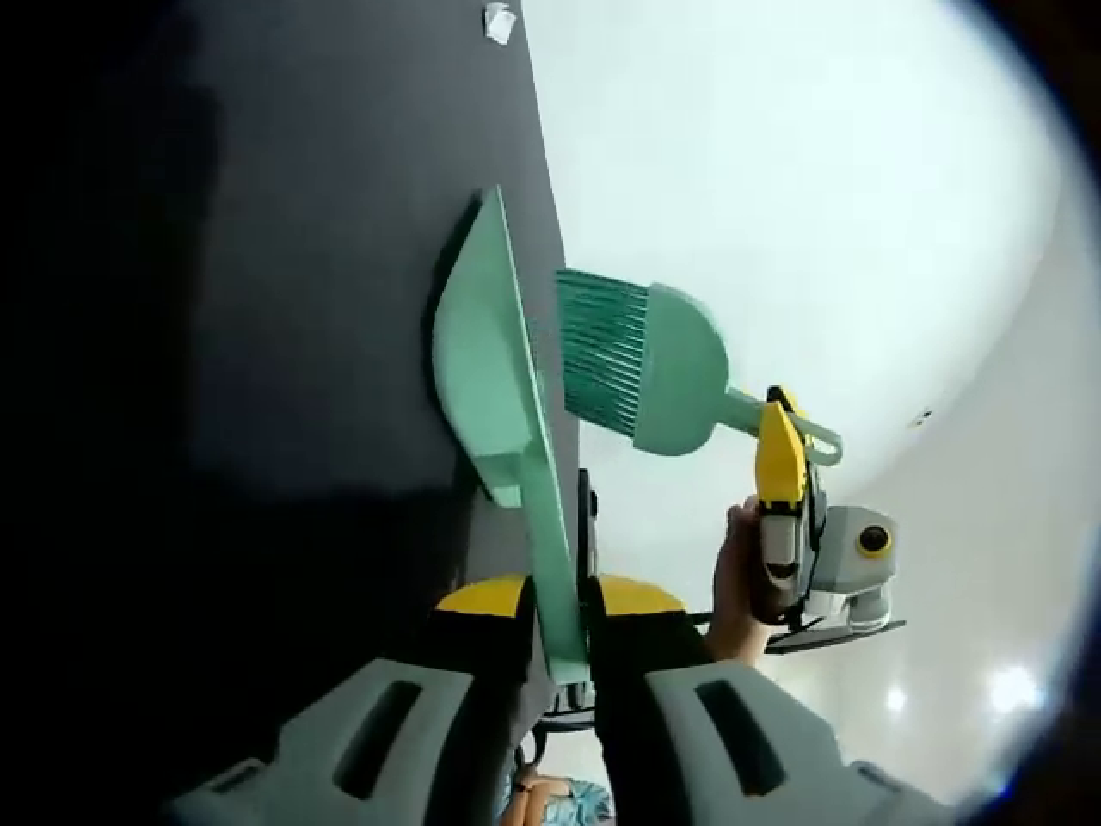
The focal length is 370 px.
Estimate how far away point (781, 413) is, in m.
0.164
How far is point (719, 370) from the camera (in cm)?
18.5
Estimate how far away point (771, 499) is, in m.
0.179
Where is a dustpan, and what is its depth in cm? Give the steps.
Position in the image: (484, 365)
Endpoints: (465, 450), (549, 432)
Apparent size = sqrt((549 - 465)^2 + (450 - 432)^2) = 86 px
Real size ≈ 3.0 cm
Distance = focal length * real size / apparent size = 370 * 3.0 / 86 = 12.9 cm
